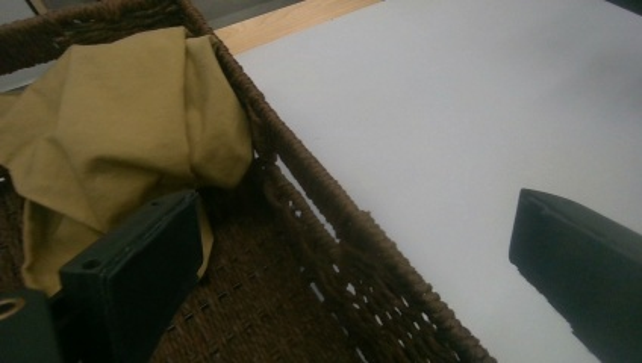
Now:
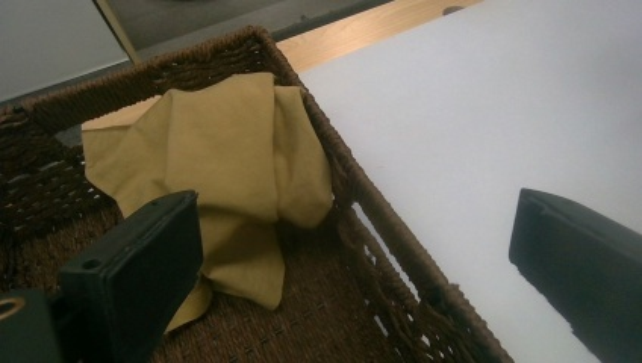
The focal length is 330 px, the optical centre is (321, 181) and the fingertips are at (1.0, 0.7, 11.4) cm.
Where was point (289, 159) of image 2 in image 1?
[202, 111]
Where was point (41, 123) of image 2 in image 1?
out of view
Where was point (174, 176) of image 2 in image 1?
[67, 128]
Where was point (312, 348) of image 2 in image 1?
[241, 319]
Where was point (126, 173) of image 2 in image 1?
[21, 138]
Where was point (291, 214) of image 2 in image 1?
[207, 169]
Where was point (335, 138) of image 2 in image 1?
[247, 83]
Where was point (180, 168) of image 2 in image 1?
[75, 120]
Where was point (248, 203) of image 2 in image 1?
[154, 155]
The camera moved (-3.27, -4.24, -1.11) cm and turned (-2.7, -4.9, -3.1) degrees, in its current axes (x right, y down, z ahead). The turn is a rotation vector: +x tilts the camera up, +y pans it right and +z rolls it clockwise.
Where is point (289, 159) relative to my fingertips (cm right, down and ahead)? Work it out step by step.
Same point in image 1: (202, 111)
Lens distortion: small
Corrected for the turn = (202, 111) rotated by (2.7, 4.9, 3.1) degrees = (236, 91)
Shift in y = 91 − 159 = -68 px
Pixels from centre = 91 − 181 = -90 px
Depth = (focal length × move down − pixels from centre × move ahead) / shift = (330 × (-4.24) − (-90) × (-1.11)) / (-68) = (-1399.2 − 99.9) / (-68) = -1499.1 / (-68) = 22.0 cm
Right of the camera = (x − centre x) × depth / focal length = (289 − 321) × 22.0 / 330 = -2.1 cm
Down from the camera = (y − centre y) × depth / focal length = (159 − 181) × 22.0 / 330 = -1.5 cm
From the fingertips = (right, down, depth) − fingertips = (-2.1, -1.5, 22.0) − (1.0, 0.7, 11.4) = (-3.1, -2.2, 10.6) cm
Would closing now pinch that exact spot? no
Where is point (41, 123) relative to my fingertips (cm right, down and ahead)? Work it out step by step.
Same point in image 1: out of view, so can't triangulate
Estimated depth ≈ 22.3 cm
Right of the camera ≈ -19.2 cm
Down from the camera ≈ -4.0 cm
From the fingertips = (right, down, depth) − fingertips = (-19.2, -4.0, 22.3) − (1.0, 0.7, 11.4) = (-20.2, -4.7, 10.9) cm
Would closing now pinch that exact spot? no
